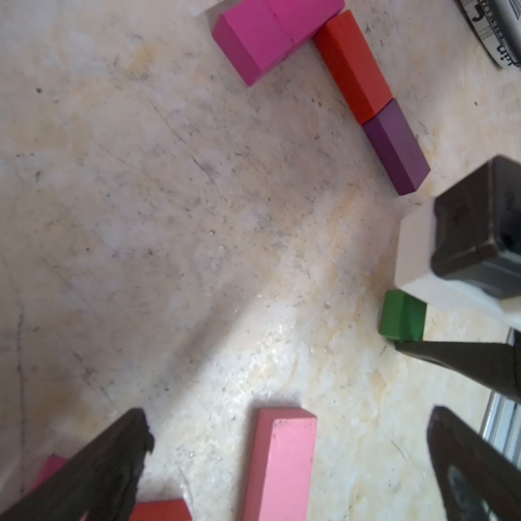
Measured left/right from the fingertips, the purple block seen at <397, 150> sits 8 cm to the right.
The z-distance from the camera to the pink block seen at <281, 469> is 14 cm.
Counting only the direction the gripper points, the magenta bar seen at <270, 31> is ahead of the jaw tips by 12 cm.
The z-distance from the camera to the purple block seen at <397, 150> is 21 cm.
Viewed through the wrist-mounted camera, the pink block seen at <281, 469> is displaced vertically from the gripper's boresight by 6 cm down.
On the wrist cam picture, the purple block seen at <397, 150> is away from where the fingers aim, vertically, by 6 cm up.
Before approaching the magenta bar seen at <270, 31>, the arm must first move 1 cm to the left and 12 cm up.
